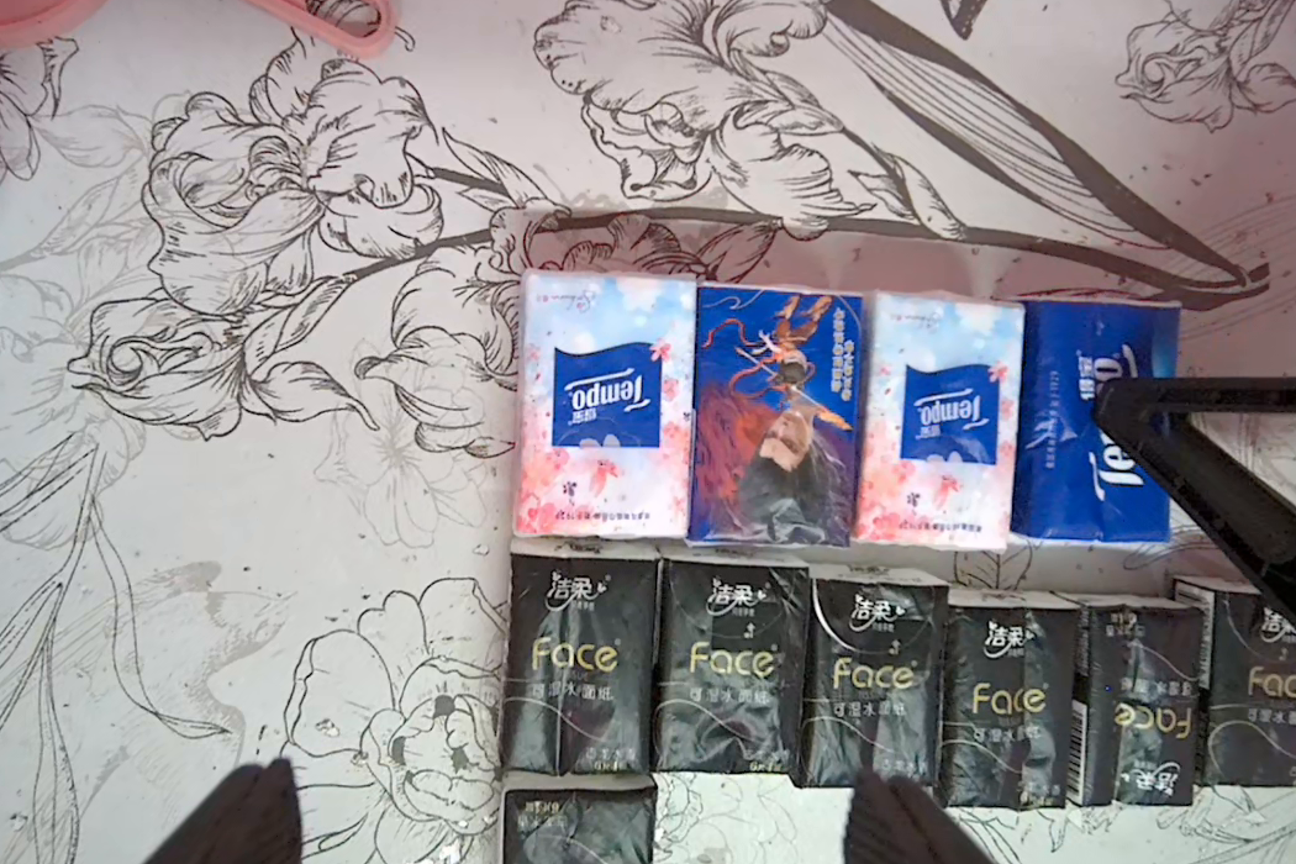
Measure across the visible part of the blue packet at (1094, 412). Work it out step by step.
Real size ≈ 7.0 cm
Endpoints: (1089, 541), (1100, 301)
Size in pixels = √((1100 - 1089)² + (541 - 301)²) = 240 px
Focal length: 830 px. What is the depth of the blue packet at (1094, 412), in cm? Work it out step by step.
Depth = focal length × real size / size in pixels = 830 × 7.0 / 240 = 24.2 cm
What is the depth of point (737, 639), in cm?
25.7
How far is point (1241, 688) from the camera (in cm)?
27.9
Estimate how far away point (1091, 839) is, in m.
0.298
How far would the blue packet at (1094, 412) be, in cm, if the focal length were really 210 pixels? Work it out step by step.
Depth = focal length × real size / size in pixels = 210 × 7.0 / 240 = 6.1 cm
